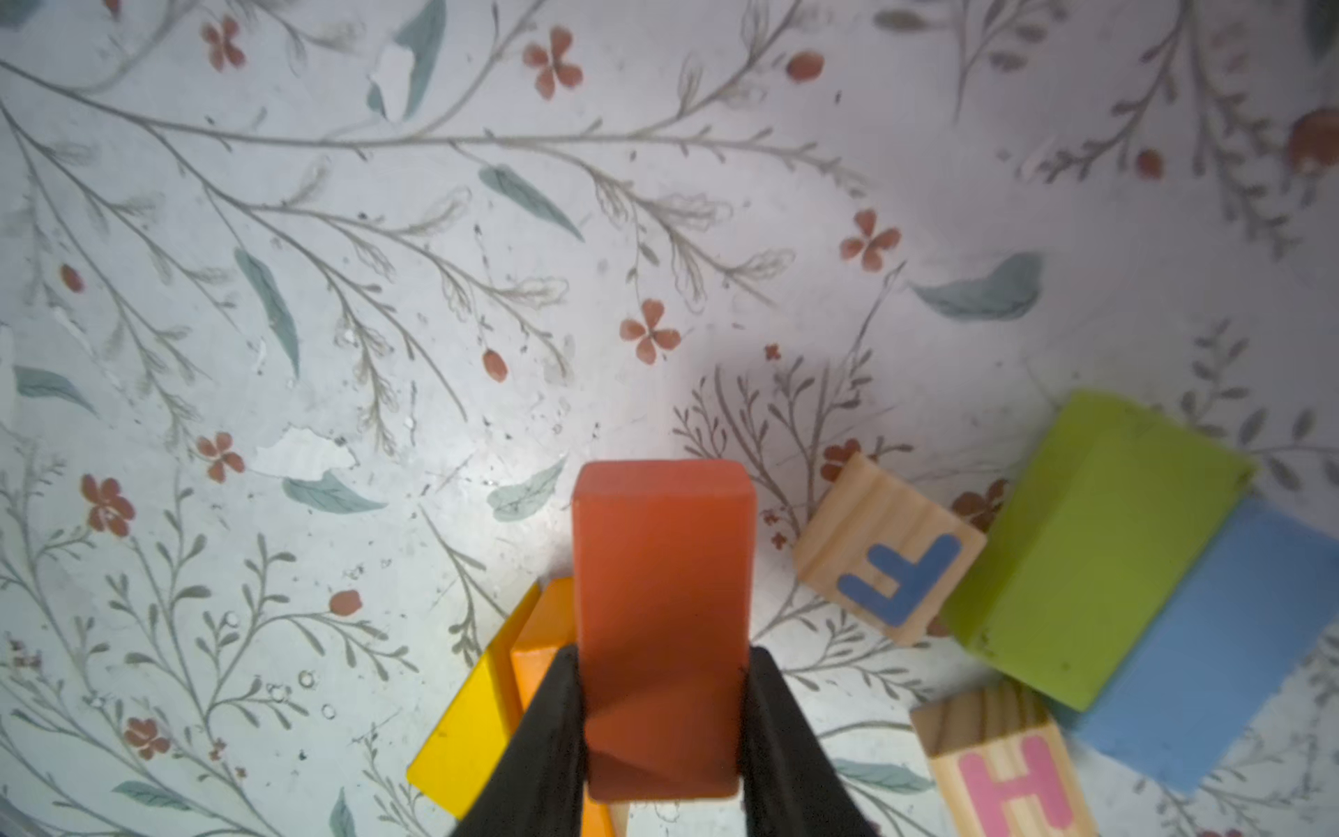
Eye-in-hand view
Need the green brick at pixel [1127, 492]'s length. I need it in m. 0.061 meters.
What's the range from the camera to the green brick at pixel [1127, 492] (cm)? 9.8 centimeters.
